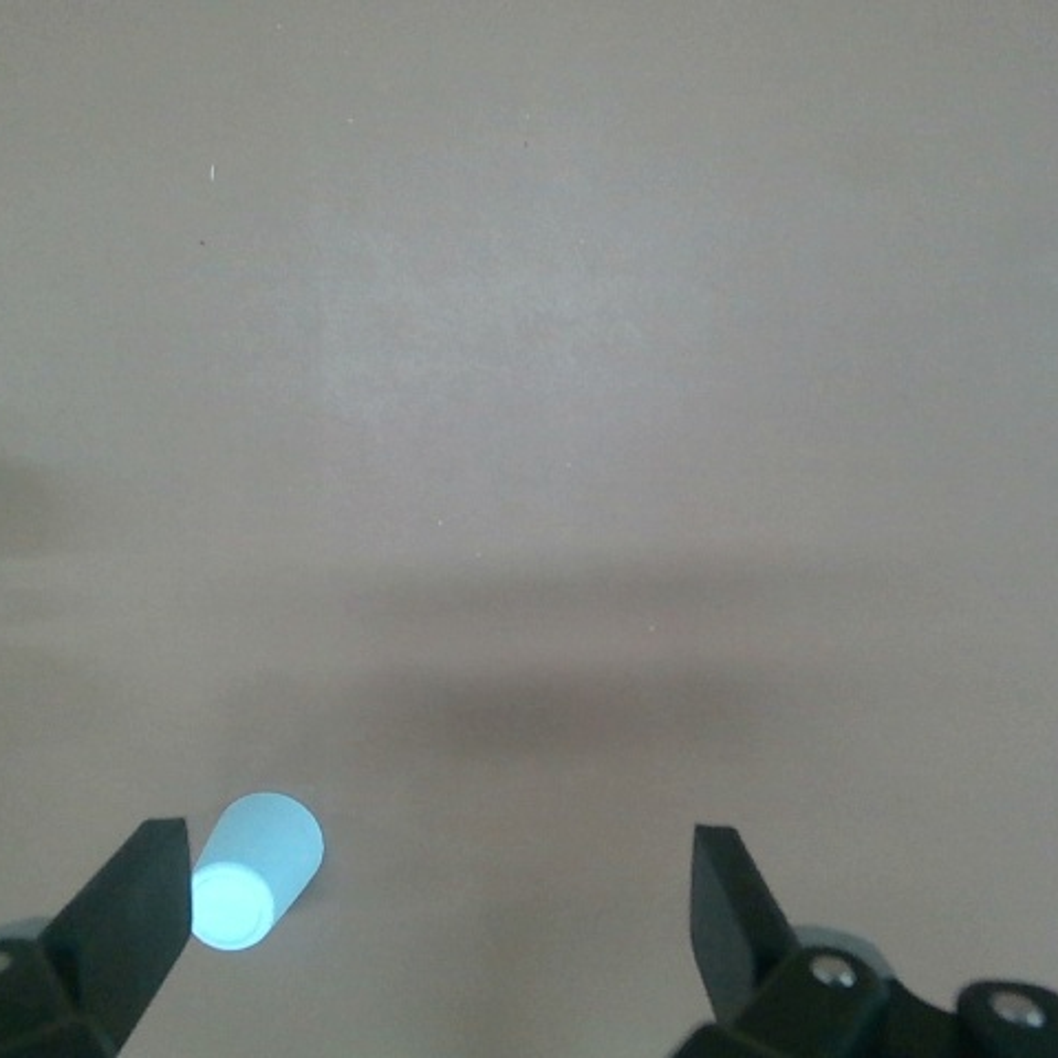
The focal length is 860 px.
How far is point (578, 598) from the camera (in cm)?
56.1
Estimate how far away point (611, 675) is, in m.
0.567
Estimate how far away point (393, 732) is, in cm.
57.6
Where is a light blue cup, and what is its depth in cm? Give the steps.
Position in the image: (263, 854)
Opposite edges: (211, 944), (293, 800)
Size in pixels = √((293 − 211)² + (944 − 800)²) = 166 px
Actual size ≈ 10.1 cm
Depth = focal length × actual size / size in pixels = 860 × 10.1 / 166 = 52.3 cm
